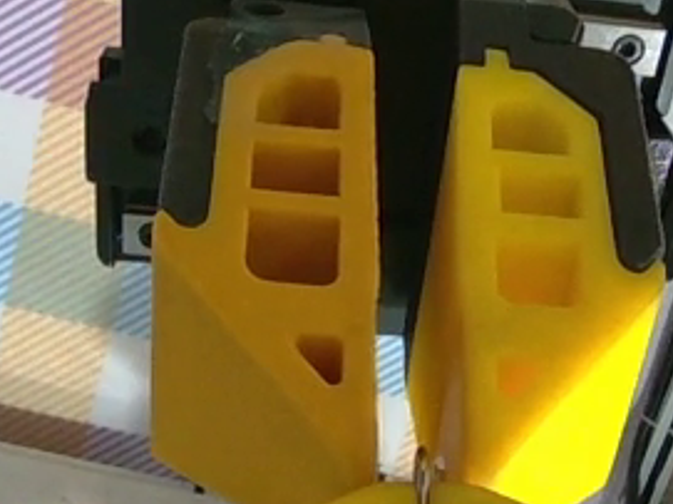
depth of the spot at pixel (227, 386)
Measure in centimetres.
11 centimetres
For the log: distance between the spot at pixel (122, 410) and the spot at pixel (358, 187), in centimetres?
77 centimetres
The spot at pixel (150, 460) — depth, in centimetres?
86 centimetres
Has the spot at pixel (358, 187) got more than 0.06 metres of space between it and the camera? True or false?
true
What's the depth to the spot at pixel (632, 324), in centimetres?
11 centimetres
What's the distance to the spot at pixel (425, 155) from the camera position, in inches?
6 inches
